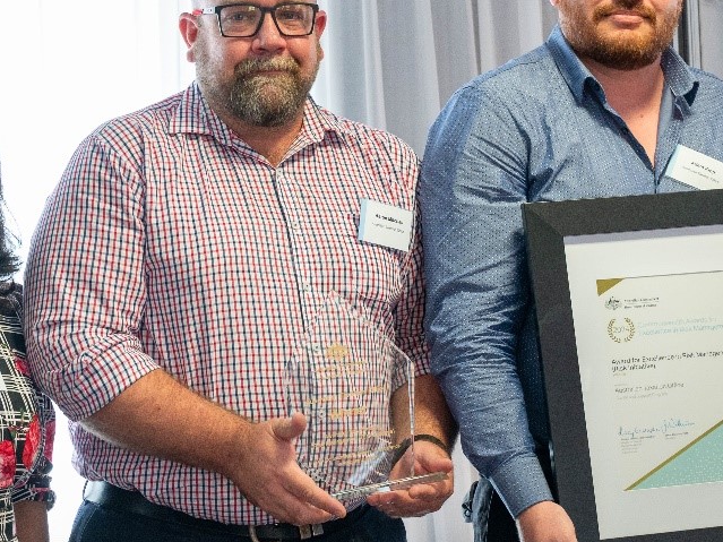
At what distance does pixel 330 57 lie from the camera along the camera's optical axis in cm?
402

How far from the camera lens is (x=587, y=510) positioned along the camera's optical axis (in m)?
1.90

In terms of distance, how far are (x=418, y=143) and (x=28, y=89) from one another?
107 centimetres

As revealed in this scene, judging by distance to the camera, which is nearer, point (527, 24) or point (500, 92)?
point (500, 92)

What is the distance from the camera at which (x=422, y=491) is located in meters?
2.00

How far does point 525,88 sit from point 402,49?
2003mm

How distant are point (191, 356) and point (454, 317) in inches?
15.6

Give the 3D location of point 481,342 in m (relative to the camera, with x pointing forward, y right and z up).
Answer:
(2.00, 0.17, -0.10)

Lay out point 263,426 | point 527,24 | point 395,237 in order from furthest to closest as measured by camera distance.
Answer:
1. point 527,24
2. point 395,237
3. point 263,426

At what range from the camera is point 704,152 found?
2.14 meters

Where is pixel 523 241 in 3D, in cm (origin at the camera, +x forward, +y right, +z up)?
(204, 23, 4)

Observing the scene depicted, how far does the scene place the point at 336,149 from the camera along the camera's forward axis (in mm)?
2328

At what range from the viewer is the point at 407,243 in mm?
2260

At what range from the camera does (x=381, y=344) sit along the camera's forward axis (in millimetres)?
2133

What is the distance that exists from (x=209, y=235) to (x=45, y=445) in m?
0.44

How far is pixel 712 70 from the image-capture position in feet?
14.9

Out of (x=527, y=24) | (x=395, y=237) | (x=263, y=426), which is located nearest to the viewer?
(x=263, y=426)

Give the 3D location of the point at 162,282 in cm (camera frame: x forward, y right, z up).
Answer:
(214, -30, -2)

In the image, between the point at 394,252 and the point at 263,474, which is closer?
the point at 263,474

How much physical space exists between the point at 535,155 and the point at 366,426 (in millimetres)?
473

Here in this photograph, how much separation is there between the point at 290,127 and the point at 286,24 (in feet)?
0.53

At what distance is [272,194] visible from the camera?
2226mm
